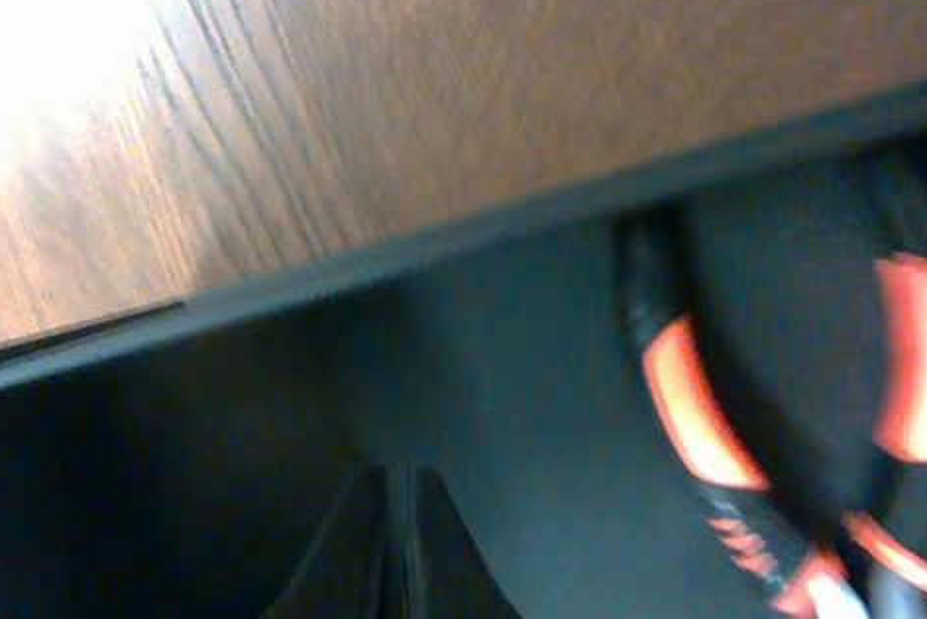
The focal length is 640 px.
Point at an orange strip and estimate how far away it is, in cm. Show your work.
Location: (717, 458)
Endpoints: (658, 335), (731, 485)
Apparent size = sqrt((731 - 658)^2 + (485 - 335)^2) = 167 px
Physical size: about 3.7 cm
Distance from the camera = focal length * physical size / apparent size = 640 * 3.7 / 167 = 14.2 cm
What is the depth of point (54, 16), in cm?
17.4
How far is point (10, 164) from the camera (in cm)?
18.0
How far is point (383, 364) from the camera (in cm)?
16.2
